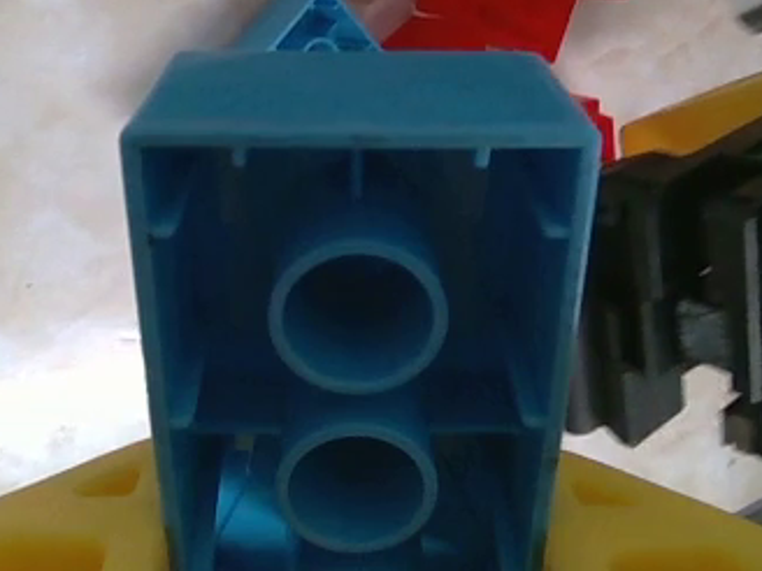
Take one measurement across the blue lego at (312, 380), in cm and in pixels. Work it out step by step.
Physical size ~ 3.1 cm
Endpoints: (149, 380), (568, 380)
Size in pixels = 568 - 149 = 419 px
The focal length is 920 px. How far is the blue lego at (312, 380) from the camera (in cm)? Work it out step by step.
Depth = focal length * physical size / size in pixels = 920 * 3.1 / 419 = 6.8 cm
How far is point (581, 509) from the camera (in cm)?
7.7
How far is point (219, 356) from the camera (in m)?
0.078
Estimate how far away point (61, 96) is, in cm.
23.7
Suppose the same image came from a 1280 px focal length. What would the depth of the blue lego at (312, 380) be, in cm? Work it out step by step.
Depth = focal length * physical size / size in pixels = 1280 * 3.1 / 419 = 9.5 cm
